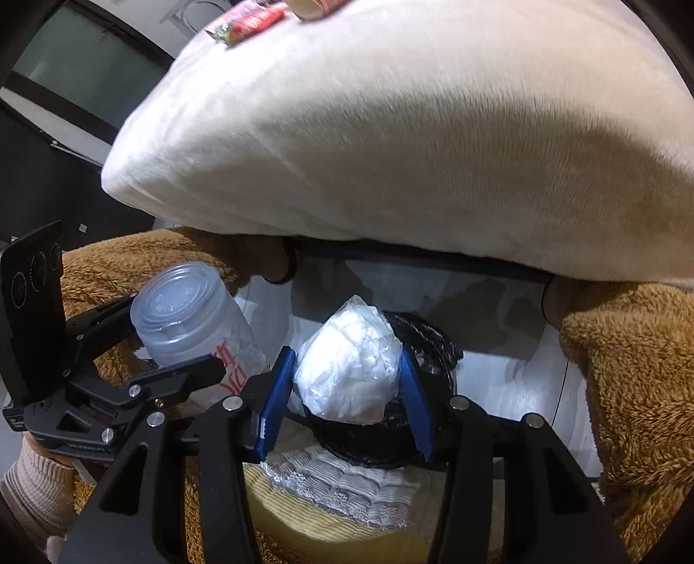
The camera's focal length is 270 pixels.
Estimate how far from the lens the spot at pixel 421,225 is. Tell me briefly. Answer: The spot at pixel 421,225 lies at roughly 186 millimetres from the camera.
Looking at this photo, what's the depth of the spot at pixel 154,396? Tell me briefly. Answer: Relative to the camera, the spot at pixel 154,396 sits at a depth of 94 millimetres.
Please report the distance between the lens and the spot at pixel 515,308. Tell me briefly. Answer: Measured from the camera, the spot at pixel 515,308 is 424 millimetres away.
